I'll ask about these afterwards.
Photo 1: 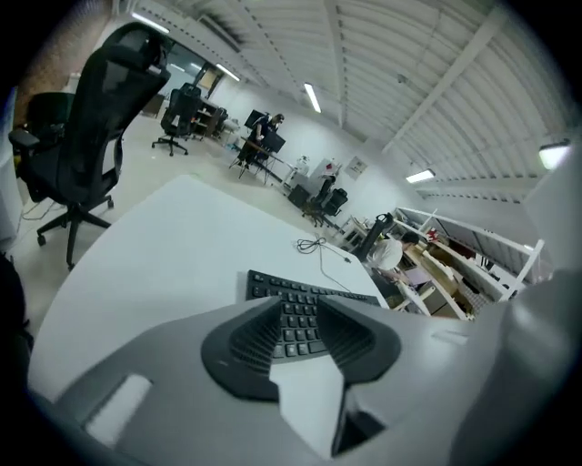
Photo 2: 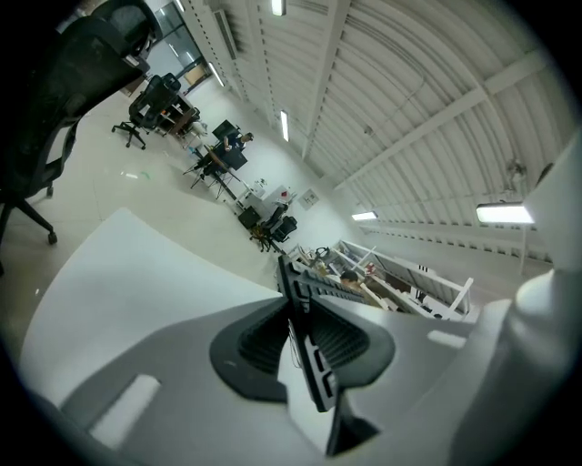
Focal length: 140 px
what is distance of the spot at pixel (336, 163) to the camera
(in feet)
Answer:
Somewhere near 10.6 ft.
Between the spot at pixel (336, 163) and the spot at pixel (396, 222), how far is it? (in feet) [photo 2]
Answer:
roughly 6.8 ft
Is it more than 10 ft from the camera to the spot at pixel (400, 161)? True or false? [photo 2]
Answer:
False.
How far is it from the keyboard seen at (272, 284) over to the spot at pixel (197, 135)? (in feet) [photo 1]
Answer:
It comes to 14.7 ft.
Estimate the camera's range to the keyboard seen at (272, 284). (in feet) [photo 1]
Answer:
0.7 ft from the camera.
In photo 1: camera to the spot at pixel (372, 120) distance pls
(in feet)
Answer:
About 7.9 ft.
